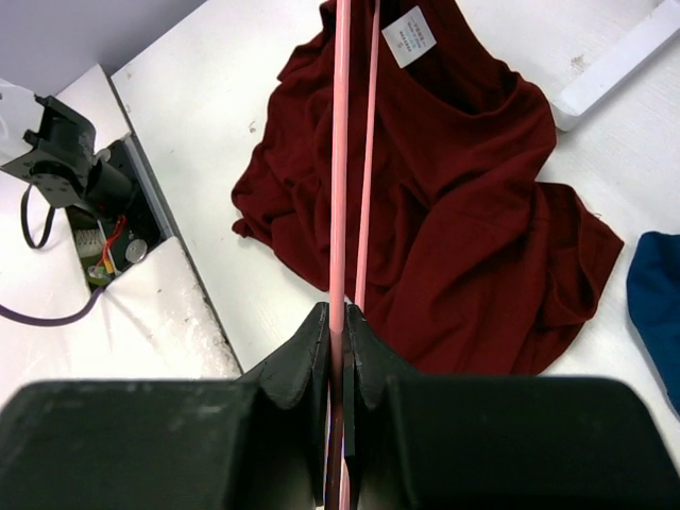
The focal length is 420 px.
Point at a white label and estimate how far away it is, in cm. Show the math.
Pixel: (409, 37)
Edge pixels: (390, 46), (428, 27)
Size in pixels = √((428 − 390)² + (46 − 27)²) = 42 px
Actual size ≈ 3.1 cm
Depth = focal length × actual size ÷ size in pixels = 420 × 3.1 ÷ 42 = 31.0 cm
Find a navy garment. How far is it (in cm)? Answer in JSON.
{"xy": [655, 268], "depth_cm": 31.1}
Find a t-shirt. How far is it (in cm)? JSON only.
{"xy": [492, 260], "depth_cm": 32.3}
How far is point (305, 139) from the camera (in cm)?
43.5
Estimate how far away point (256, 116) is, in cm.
51.6
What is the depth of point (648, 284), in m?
0.312
